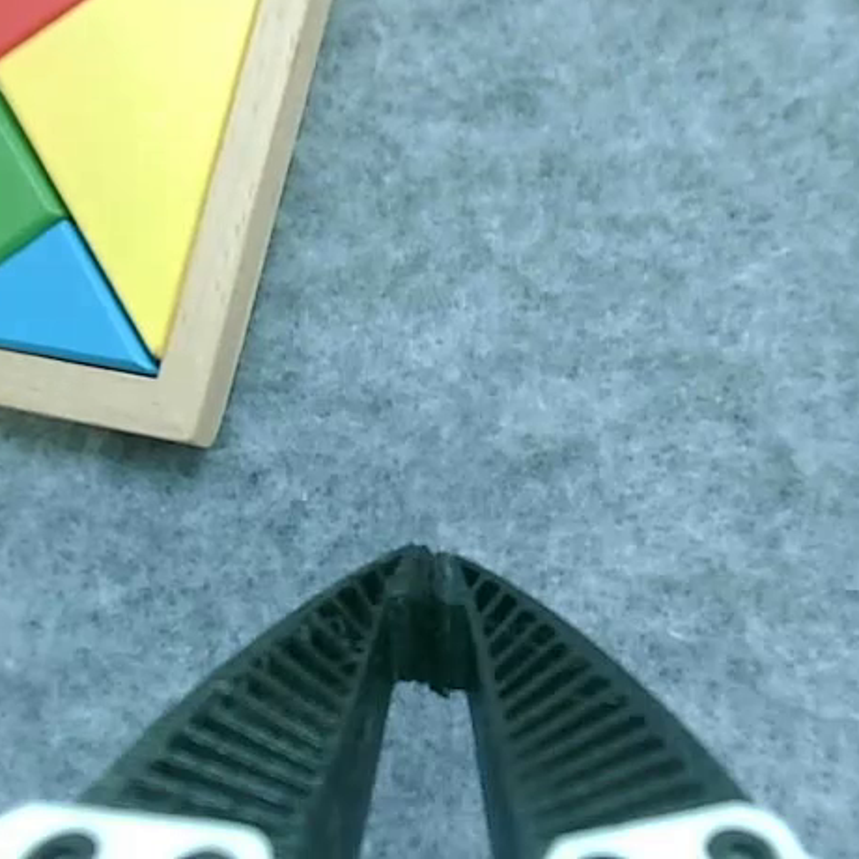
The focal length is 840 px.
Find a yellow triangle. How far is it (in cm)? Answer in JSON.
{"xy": [118, 92], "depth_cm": 15.3}
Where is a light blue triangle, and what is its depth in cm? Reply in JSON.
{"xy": [47, 303], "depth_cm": 14.8}
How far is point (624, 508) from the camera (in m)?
0.138
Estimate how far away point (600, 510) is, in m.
0.138
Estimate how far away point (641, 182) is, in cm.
14.7
